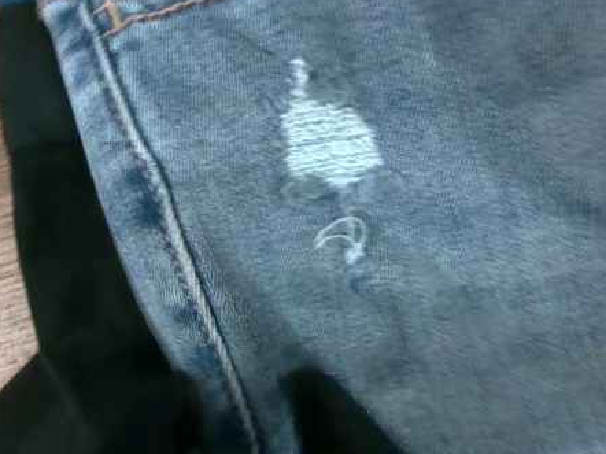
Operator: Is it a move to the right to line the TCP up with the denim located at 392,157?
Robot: yes
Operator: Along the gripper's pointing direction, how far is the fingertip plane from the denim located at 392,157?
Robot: 24 mm
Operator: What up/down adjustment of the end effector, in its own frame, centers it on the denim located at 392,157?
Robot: up: 45 mm
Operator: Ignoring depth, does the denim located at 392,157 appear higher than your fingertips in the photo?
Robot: yes
